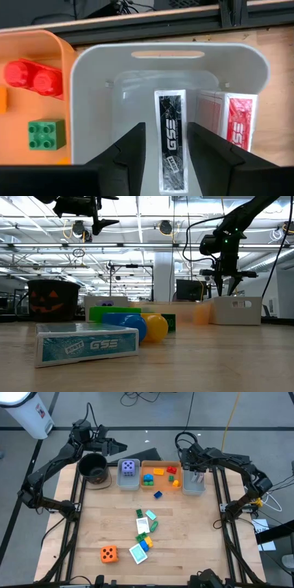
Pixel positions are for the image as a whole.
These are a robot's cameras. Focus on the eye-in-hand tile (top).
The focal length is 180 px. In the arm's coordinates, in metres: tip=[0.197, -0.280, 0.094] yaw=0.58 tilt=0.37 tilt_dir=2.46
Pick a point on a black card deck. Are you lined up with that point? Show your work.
Black card deck: at (171, 138)
Where the gripper would land: (166, 128)
Error right in the image ≈ 0.003 m
Error up in the image ≈ -0.004 m
Image right, in the arm's axes = (cos(yaw), sin(yaw)) = (cos(0.58), sin(0.58)) = (0.836, 0.548)
Image up, in the arm's axes = (-sin(yaw), cos(yaw)) = (-0.548, 0.836)
Move = error right × image right + error up × image up = 0.003 × (0.836, 0.548) + (-0.004) × (-0.548, 0.836) = (0.005, -0.002) m
New position = tip + move = (0.197, -0.280) + (0.005, -0.002) = (0.202, -0.282) m
Distance to move = √(0.005² + (-0.002)²) = 0.005 m
Lined up (within 0.02 m)? 0.005 < 0.02, so yes
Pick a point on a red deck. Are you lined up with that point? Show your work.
Red deck: at (238, 122)
Where the gripper would land: (166, 128)
Error right in the image ≈ 0.044 m
Error up in the image ≈ 0.003 m
Image right, in the arm's axes = (cos(yaw), sin(yaw)) = (cos(0.58), sin(0.58)) = (0.836, 0.548)
Image up, in the arm's axes = (-sin(yaw), cos(yaw)) = (-0.548, 0.836)
Move = error right × image right + error up × image up = 0.044 × (0.836, 0.548) + 0.003 × (-0.548, 0.836) = (0.035, 0.027) m
New position = tip + move = (0.197, -0.280) + (0.035, 0.027) = (0.232, -0.253) m
Distance to move = √(0.035² + 0.027²) = 0.044 m
Lined up (within 0.02 m)? 0.044 ≥ 0.02, so no
